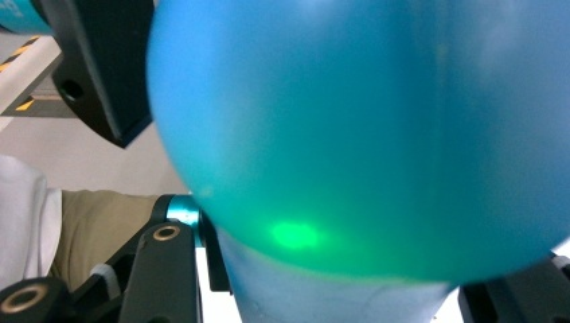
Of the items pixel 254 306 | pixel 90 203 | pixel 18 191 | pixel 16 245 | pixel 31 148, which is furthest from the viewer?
pixel 31 148

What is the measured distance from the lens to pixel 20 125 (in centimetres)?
123.5

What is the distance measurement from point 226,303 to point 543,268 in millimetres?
200

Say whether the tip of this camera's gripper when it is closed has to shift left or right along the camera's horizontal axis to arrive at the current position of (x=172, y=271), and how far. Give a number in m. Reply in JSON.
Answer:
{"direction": "left", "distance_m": 0.034}

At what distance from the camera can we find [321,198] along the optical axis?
52mm

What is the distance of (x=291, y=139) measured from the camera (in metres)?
0.05

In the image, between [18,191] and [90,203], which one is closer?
[18,191]

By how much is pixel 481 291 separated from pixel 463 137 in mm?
42

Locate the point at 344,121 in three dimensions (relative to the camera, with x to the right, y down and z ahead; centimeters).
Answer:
(1.0, -0.7, 4.9)

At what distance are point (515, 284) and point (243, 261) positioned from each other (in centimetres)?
5.9

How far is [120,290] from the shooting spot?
7.8 centimetres

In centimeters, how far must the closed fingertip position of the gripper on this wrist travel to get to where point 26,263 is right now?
38.4

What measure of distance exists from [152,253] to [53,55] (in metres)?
1.84

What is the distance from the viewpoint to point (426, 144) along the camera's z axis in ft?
0.16

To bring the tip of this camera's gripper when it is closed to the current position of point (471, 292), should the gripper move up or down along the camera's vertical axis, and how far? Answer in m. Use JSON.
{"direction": "down", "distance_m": 0.022}

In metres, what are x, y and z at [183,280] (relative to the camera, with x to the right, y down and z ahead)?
(-0.022, 0.025, 0.063)

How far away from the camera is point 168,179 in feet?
3.47

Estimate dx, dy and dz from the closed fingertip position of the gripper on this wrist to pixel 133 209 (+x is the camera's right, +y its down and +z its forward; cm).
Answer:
(-21.6, 5.7, 28.9)

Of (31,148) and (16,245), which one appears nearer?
(16,245)

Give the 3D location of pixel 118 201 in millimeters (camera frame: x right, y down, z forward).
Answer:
(-230, 54, 406)

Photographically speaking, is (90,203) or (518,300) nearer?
(518,300)

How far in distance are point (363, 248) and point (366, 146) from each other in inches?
0.75

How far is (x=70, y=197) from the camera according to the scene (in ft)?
1.33

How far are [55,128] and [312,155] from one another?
152.1 centimetres

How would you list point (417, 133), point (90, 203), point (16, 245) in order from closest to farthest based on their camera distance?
point (417, 133) < point (16, 245) < point (90, 203)

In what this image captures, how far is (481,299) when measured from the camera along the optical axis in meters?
0.07

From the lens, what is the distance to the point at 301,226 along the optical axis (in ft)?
0.18
